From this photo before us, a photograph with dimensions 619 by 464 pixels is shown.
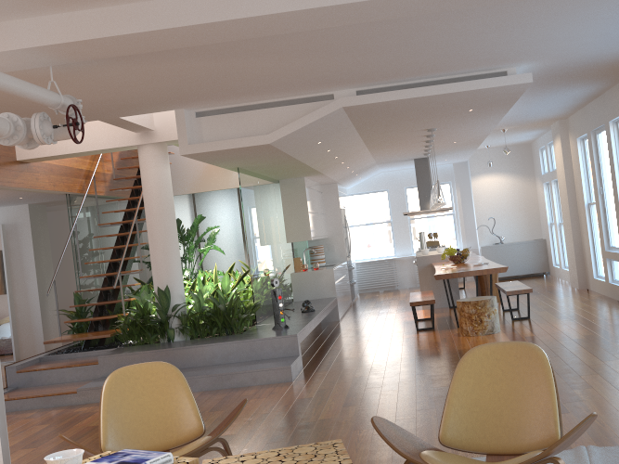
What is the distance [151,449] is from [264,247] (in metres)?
6.56

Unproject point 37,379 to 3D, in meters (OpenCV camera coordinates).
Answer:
(-2.82, 1.53, 8.74)

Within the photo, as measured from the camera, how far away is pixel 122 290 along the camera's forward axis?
34.4 ft

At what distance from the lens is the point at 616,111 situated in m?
9.76

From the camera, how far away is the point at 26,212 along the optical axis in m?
12.8

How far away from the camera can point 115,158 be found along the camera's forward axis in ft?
41.0

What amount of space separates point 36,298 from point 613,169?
859cm

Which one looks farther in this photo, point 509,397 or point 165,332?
point 165,332

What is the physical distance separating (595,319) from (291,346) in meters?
3.59

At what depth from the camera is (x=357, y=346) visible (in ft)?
31.5

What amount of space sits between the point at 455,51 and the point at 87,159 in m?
6.37

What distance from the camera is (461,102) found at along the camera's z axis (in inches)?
330

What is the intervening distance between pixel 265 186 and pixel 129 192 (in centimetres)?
257

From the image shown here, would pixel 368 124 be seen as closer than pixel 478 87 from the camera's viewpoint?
No

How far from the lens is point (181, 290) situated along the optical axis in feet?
30.5

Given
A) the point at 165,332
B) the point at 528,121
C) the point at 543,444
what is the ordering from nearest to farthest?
the point at 543,444 < the point at 165,332 < the point at 528,121

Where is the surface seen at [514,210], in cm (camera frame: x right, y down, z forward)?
(423, -45, 1677)

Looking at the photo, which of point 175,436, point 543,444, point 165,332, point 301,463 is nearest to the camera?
point 301,463

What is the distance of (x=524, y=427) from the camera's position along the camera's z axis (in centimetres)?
358

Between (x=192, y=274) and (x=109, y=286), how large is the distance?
213cm

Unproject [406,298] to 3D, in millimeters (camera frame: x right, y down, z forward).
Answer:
(1783, 1224, 15127)

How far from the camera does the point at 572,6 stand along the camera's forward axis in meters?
5.59
